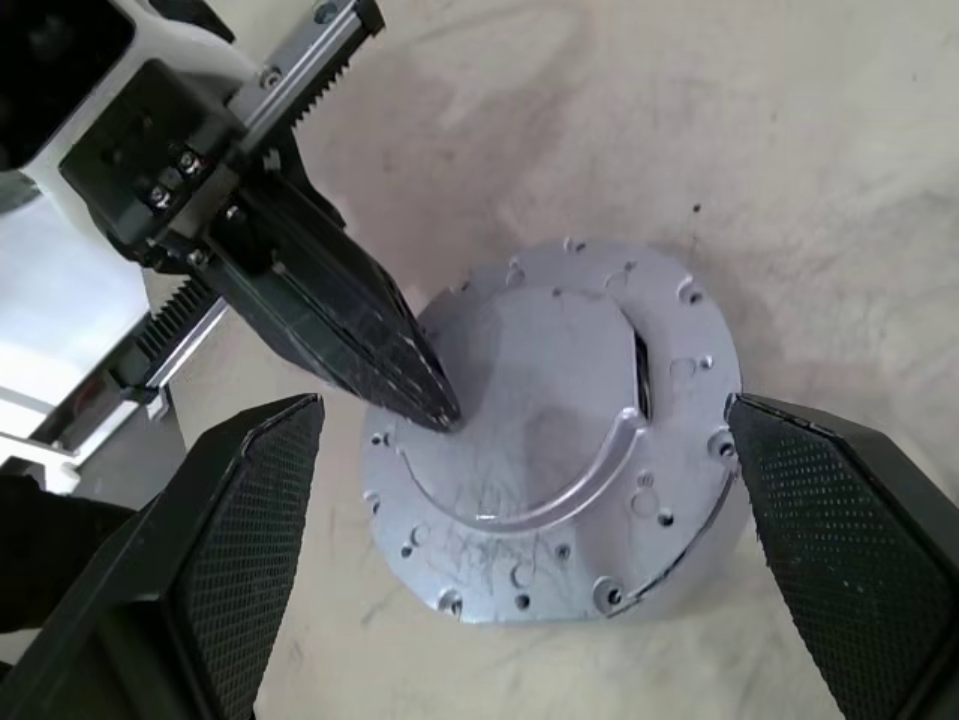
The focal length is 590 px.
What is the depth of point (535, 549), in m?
0.124
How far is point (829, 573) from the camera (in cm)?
7.4
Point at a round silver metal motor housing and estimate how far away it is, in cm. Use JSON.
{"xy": [585, 495], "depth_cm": 12.2}
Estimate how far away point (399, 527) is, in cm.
14.1
